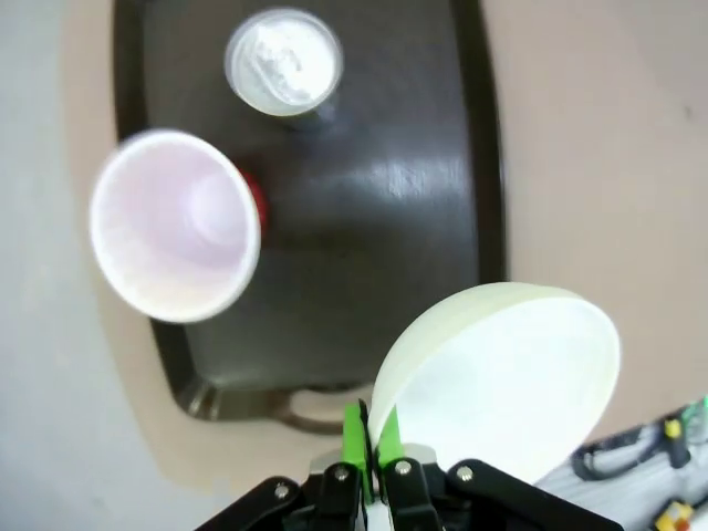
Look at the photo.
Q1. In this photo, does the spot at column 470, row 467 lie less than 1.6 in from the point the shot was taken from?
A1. No.

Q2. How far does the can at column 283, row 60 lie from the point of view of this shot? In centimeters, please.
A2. 16.4

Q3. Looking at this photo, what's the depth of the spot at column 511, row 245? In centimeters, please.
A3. 31.2

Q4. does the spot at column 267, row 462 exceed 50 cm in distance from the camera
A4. No.

